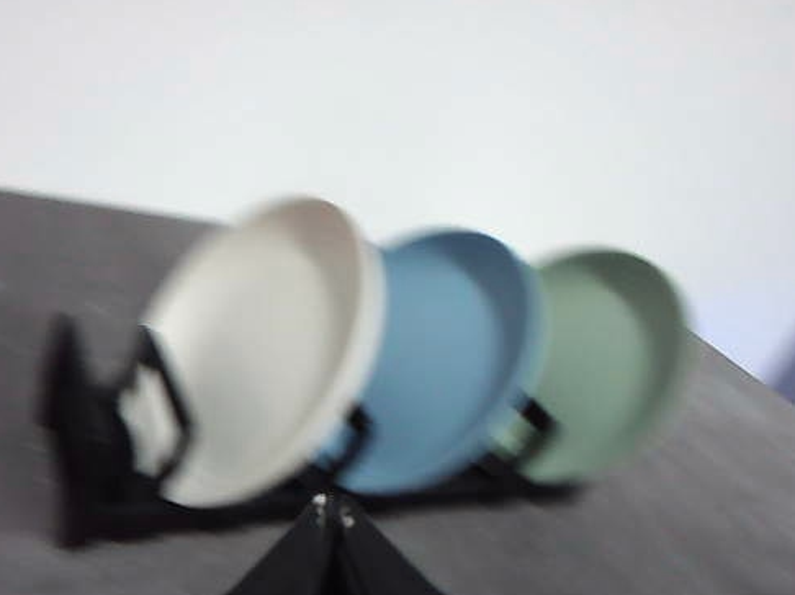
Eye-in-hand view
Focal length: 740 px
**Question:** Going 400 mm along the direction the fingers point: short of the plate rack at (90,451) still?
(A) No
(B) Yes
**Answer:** (A) No

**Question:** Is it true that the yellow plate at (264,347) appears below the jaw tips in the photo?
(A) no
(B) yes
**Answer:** (A) no

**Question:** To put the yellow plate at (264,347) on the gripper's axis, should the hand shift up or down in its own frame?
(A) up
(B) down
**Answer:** (B) down

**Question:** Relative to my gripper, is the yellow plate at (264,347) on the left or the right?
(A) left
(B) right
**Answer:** (A) left

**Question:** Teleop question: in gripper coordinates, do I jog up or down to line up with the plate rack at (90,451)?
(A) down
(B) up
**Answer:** (A) down

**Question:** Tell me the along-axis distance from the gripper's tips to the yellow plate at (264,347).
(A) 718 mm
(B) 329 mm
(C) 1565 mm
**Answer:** (B) 329 mm

